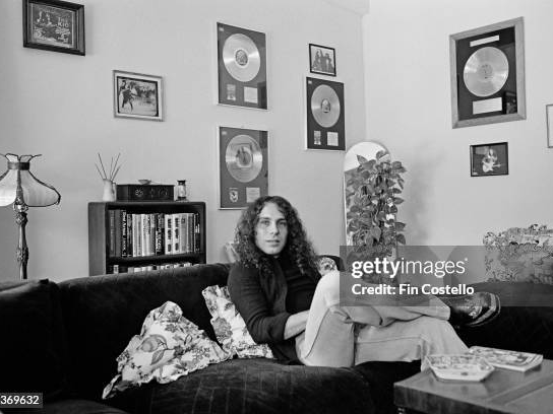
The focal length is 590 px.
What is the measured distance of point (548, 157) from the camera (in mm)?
3989

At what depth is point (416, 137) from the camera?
475cm

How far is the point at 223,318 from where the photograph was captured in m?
2.57

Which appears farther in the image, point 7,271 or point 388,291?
point 7,271

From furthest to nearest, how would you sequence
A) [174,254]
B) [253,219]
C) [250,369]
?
[174,254], [253,219], [250,369]

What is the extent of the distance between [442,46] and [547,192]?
140 centimetres

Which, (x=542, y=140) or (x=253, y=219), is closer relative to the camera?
(x=253, y=219)

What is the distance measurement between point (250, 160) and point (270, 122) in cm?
37

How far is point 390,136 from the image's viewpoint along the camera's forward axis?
194 inches

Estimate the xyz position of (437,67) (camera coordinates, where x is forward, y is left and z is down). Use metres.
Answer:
(4.60, -1.27, -1.10)

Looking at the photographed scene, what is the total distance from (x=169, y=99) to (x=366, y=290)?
6.85 ft

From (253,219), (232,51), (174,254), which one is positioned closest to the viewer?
(253,219)

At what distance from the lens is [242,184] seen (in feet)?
13.9

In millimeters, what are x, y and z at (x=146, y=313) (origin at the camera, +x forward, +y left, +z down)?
(2409, 531, 435)

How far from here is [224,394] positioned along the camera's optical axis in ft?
6.58

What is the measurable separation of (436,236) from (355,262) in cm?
84

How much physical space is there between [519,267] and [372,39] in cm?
245

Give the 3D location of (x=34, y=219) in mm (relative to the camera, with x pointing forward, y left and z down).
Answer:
(3270, 1344, 70)

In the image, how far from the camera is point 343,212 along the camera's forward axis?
4.89 m

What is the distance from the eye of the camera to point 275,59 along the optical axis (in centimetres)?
447

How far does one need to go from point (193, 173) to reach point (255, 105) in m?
0.75

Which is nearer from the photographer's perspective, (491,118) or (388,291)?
(388,291)

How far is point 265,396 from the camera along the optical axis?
6.57 ft
